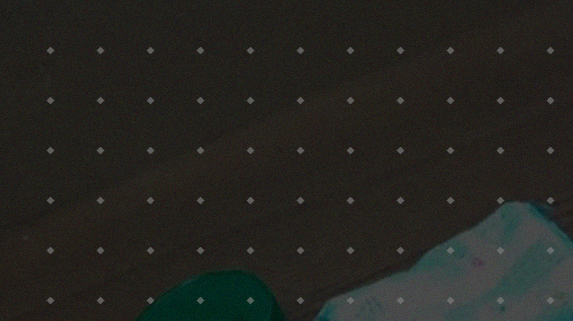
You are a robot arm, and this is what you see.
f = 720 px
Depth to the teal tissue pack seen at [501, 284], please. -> About 32.1 cm.
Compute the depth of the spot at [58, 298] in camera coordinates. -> About 50.8 cm.
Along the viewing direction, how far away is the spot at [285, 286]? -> About 42.0 cm.
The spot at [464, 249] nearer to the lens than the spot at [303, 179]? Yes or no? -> Yes.
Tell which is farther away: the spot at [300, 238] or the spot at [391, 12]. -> The spot at [391, 12].
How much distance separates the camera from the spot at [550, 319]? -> About 30.4 cm.
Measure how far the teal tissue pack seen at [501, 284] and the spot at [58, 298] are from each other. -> About 32.2 cm.
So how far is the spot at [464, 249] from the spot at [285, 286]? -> About 11.6 cm.
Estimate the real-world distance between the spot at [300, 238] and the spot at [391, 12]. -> About 24.0 cm.
